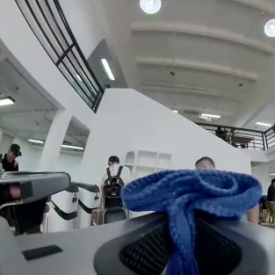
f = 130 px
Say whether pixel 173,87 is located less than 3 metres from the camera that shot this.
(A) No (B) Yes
A
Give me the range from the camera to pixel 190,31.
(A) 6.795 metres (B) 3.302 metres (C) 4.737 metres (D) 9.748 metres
B
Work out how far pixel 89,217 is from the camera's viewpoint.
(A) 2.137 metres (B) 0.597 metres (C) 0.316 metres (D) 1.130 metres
A
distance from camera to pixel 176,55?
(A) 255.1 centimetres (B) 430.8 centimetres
B
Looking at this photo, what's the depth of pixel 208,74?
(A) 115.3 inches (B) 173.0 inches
B
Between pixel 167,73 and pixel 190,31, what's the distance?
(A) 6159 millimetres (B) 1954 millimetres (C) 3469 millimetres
B
